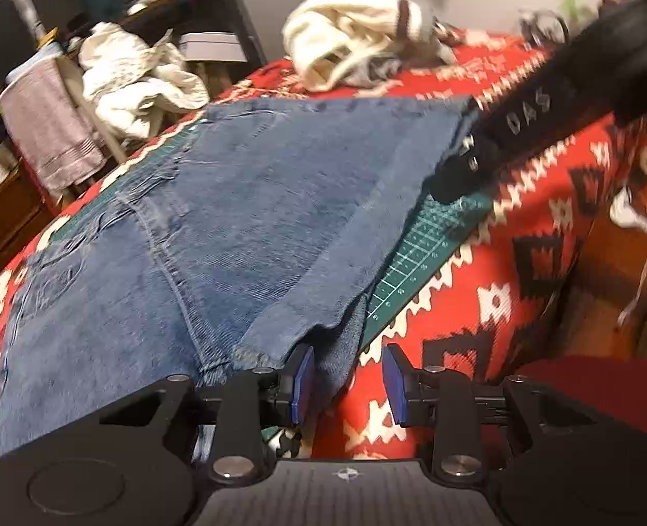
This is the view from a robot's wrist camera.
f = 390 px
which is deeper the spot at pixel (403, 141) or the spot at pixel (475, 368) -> The more distant is the spot at pixel (403, 141).
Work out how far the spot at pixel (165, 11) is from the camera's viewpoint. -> Its depth is about 117cm.
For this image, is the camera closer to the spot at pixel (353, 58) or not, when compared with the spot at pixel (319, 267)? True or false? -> False.
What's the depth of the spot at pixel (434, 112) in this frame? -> Close to 31cm.
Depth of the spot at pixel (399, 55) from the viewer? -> Somewhere near 41cm.
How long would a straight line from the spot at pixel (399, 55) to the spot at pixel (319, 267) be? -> The distance is about 32cm.
